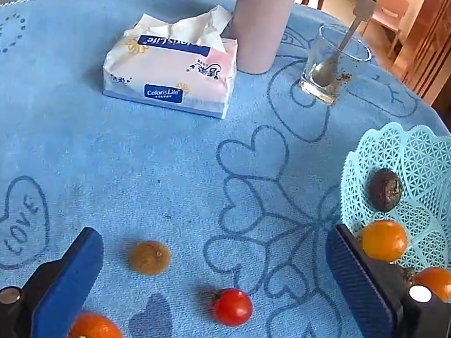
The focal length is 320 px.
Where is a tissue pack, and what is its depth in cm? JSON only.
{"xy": [171, 74], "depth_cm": 29.0}
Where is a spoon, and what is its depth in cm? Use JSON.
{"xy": [331, 67], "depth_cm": 34.1}
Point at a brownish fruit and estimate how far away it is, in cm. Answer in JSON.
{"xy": [149, 256], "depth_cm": 20.0}
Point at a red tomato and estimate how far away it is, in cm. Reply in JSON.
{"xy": [231, 306], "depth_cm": 18.5}
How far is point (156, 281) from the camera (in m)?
0.21
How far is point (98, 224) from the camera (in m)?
0.23
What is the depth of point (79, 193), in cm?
23.9
